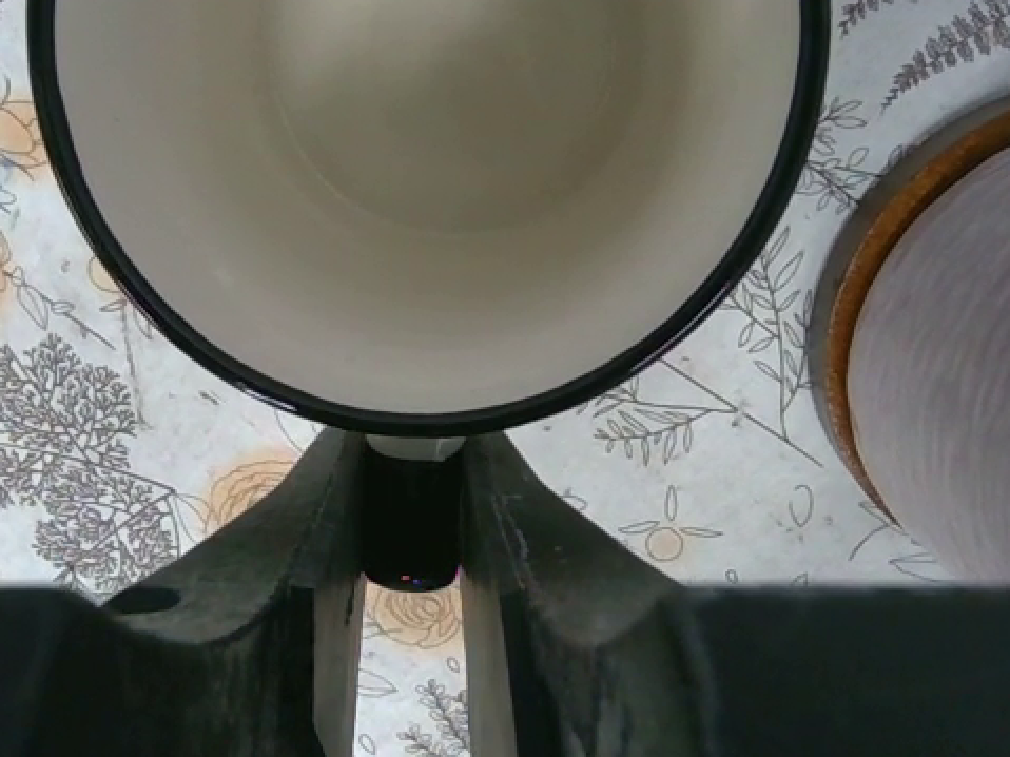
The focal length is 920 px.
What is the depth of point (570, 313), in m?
0.12
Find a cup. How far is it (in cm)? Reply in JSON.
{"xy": [431, 36], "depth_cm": 14.2}
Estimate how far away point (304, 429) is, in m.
0.23
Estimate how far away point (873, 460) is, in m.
0.18
